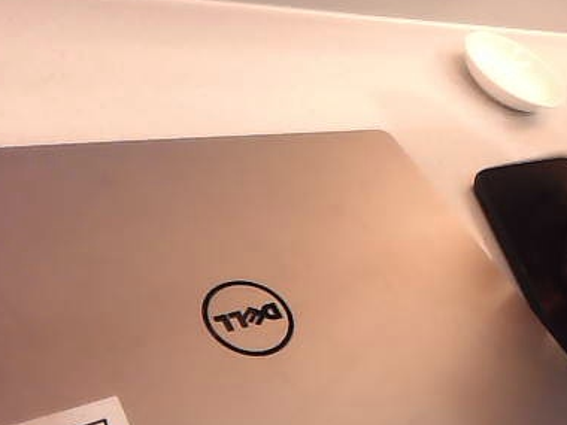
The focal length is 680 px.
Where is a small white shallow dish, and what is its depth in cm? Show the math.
Location: (514, 75)
Edges: (464, 43), (557, 105)
Span in pixels = √((557 − 464)² + (105 − 43)²) = 112 px
Actual span ≈ 9.7 cm
Distance from the camera = focal length × actual span ÷ span in pixels = 680 × 9.7 ÷ 112 = 58.9 cm
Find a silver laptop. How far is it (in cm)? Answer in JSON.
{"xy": [308, 342], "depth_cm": 29.5}
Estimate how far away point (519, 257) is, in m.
0.421
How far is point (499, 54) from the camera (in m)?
0.622
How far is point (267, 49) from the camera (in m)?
0.482
